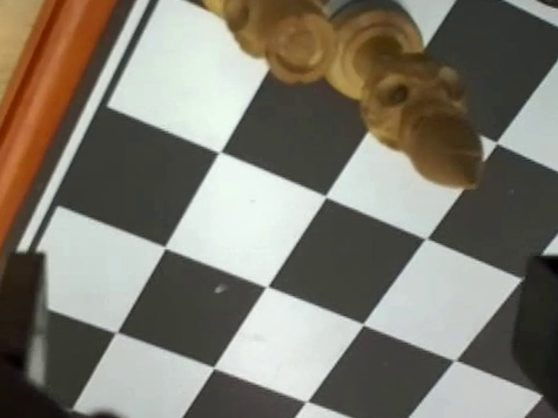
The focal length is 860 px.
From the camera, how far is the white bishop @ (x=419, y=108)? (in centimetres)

21

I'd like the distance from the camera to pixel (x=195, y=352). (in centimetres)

31

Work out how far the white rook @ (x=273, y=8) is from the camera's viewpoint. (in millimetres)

188

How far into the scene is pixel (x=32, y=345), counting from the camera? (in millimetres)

123

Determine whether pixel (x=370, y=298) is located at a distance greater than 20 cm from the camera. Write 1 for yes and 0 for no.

1

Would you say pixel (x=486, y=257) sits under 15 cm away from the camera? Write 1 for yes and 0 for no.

0

